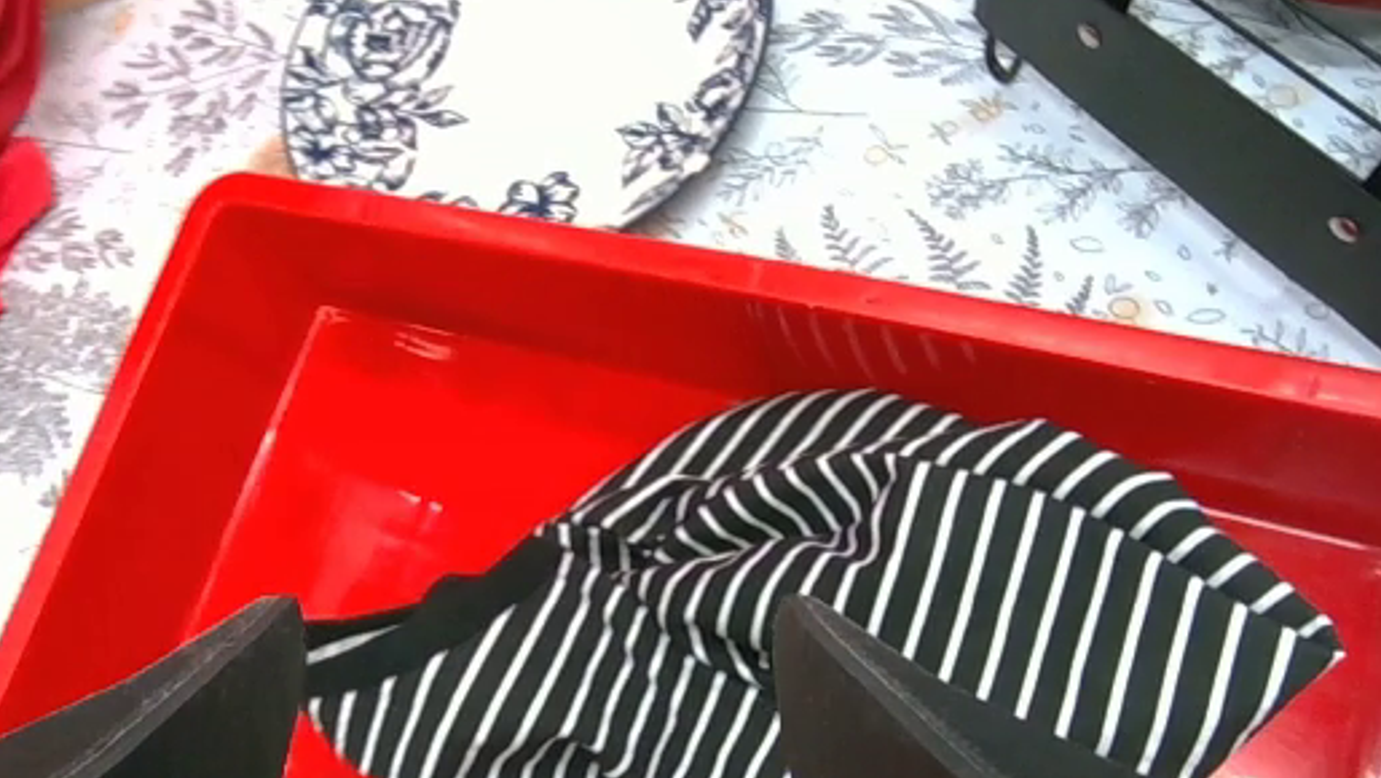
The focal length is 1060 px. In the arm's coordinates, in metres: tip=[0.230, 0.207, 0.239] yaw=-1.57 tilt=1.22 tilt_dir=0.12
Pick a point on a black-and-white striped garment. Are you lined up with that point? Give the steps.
Black-and-white striped garment: pixel (572, 696)
Spot straight below the gripper: (719, 730)
Gap right in the image ≈ -0.034 m
Gap up in the image ≈ 0.008 m
Image right, in the arm's axes = (cos(yaw), sin(yaw)) = (cos(-1.57), sin(-1.57)) = (0.001, -1.000)
Image up, in the arm's axes = (-sin(yaw), cos(yaw)) = (1.000, 0.001)
Move = gap right · image right + gap up · image up = -0.034 · (0.001, -1.000) + 0.008 · (1.000, 0.001) = (0.008, 0.034) m
Goal = tip + move = (0.230, 0.207) + (0.008, 0.034) = (0.238, 0.241) m
Length of the move = √(0.008² + 0.034²) = 0.035 m
Lined up (within 0.02 m)? 0.035 ≥ 0.02, so no
